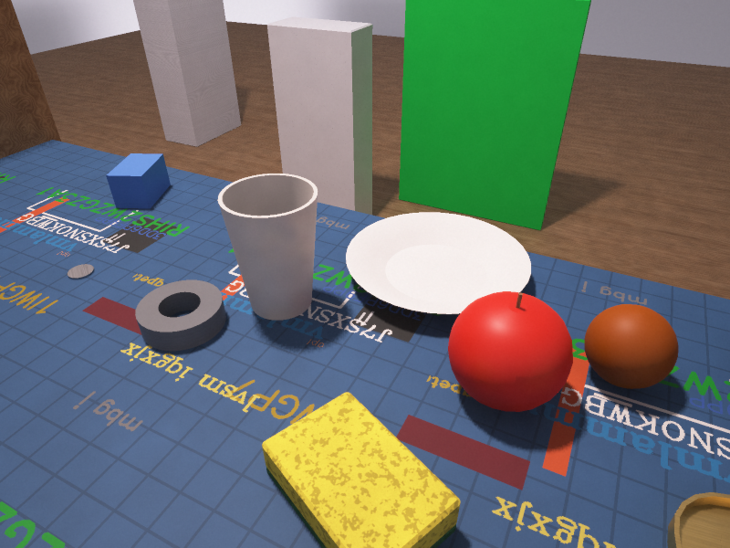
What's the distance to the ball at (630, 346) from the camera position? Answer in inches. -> 12.8
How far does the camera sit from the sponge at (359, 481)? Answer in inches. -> 10.6
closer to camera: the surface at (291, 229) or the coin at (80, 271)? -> surface at (291, 229)
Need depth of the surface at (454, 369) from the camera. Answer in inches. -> 13.0
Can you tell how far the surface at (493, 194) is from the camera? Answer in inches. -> 75.0
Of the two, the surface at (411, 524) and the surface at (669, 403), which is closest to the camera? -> surface at (411, 524)
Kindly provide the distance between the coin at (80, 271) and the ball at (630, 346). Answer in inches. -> 17.9
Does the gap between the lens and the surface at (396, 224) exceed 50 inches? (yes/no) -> no
